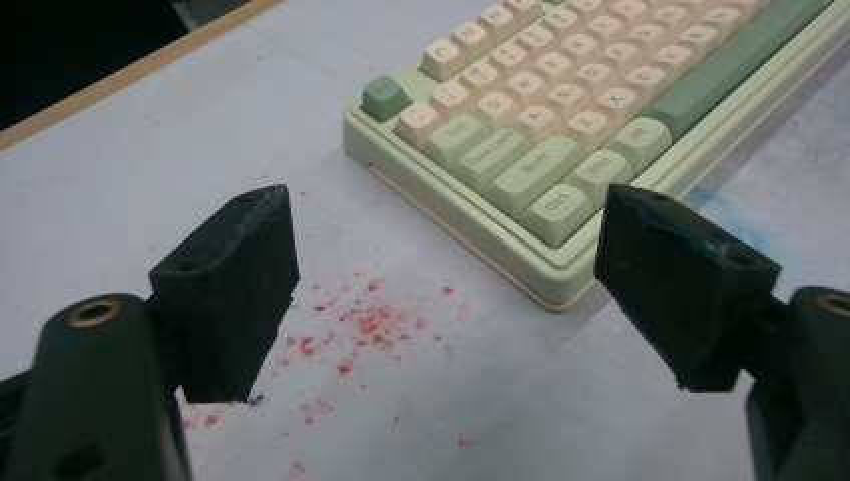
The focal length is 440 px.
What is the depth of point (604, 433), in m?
0.134
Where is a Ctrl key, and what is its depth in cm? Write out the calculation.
Location: (556, 215)
Opposite edges: (537, 235), (580, 192)
Apparent size = sqrt((580 - 537)^2 + (235 - 192)^2) = 61 px
Physical size ≈ 2.2 cm
Depth = focal length * physical size / apparent size = 440 * 2.2 / 61 = 15.9 cm
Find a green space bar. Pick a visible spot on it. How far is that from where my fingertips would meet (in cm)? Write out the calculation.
Where the fingertips would meet: pixel (444, 222), depth ≈ 10.8 cm
Green space bar: pixel (716, 77), depth ≈ 17.9 cm
Ahead = object depth - fingertip depth = 17.9 - 10.8 = 7.1 cm
Right of the fingertips ≈ 11.6 cm
Down from the fingertips ≈ -6.3 cm
Total distance = sqrt(ahead^2 + right^2 + down^2) = sqrt(7.1^2 + 11.6^2 + (-6.3)^2) = 15.0 cm
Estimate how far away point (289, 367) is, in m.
0.169
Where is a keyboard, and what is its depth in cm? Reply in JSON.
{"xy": [576, 95], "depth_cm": 18.6}
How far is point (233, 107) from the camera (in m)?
0.298
